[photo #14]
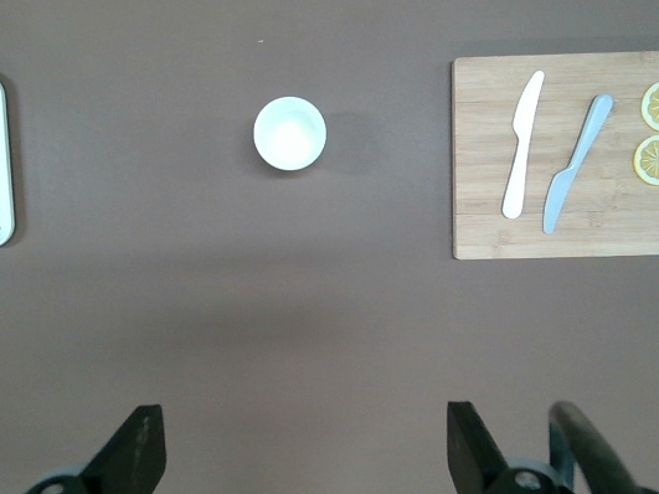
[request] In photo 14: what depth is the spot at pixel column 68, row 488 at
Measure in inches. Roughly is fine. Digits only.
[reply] 4
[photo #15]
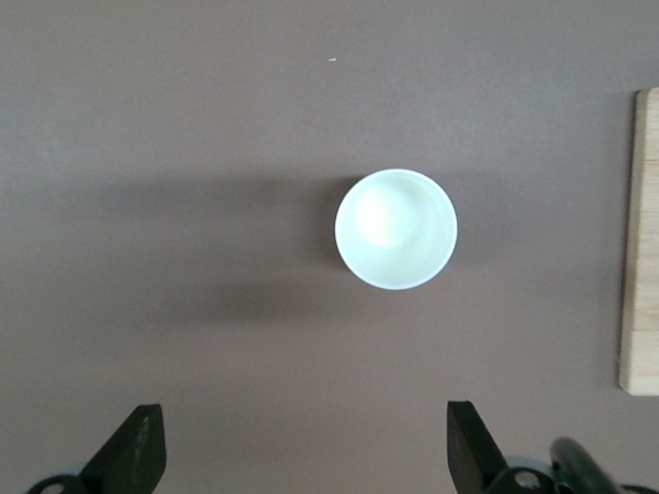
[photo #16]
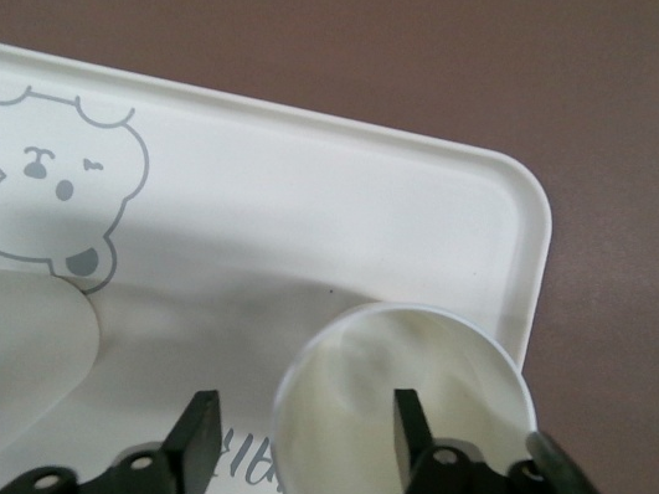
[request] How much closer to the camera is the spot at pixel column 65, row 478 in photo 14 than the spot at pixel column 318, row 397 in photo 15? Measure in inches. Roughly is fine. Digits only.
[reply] 12
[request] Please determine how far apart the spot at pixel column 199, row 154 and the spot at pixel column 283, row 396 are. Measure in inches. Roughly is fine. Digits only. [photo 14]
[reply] 13
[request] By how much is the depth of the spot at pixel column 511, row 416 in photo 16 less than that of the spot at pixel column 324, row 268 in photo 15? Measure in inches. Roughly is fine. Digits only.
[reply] 9
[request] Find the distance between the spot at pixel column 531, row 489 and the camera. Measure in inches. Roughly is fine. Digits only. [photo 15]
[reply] 4
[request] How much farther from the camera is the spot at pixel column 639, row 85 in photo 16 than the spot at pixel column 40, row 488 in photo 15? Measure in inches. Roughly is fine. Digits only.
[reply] 5
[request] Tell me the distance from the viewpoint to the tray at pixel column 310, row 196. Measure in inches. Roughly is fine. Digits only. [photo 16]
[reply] 9
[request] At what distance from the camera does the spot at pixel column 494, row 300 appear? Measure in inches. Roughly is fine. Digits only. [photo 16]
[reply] 9
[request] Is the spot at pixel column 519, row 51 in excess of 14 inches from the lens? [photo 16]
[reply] No.
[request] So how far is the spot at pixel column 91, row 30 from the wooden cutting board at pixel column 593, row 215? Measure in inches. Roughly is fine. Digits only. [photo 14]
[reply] 26
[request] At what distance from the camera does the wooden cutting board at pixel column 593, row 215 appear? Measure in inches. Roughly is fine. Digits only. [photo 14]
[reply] 22
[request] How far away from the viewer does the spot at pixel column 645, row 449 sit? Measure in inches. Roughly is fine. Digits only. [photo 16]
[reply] 9
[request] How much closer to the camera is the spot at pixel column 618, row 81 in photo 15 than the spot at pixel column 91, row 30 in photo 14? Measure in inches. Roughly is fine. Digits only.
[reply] 9
